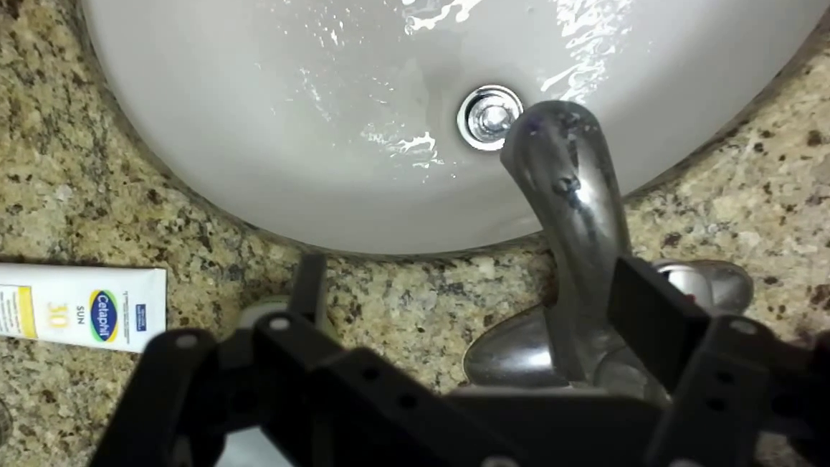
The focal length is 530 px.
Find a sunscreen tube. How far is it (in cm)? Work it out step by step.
Pixel: (61, 305)
Edges: (39, 339), (41, 265)
Size in the image = sqrt((41 - 39)^2 + (339 - 265)^2) = 74 px
True size: about 4.5 cm
Depth = focal length * true size / size in the image = 530 * 4.5 / 74 = 32.2 cm
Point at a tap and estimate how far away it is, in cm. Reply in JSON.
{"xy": [578, 209], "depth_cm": 21.0}
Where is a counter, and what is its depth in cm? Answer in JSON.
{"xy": [37, 187], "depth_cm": 30.6}
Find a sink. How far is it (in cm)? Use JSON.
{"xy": [237, 95], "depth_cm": 29.3}
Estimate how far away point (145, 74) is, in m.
0.29
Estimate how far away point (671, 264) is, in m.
0.28
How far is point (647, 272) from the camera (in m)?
0.14
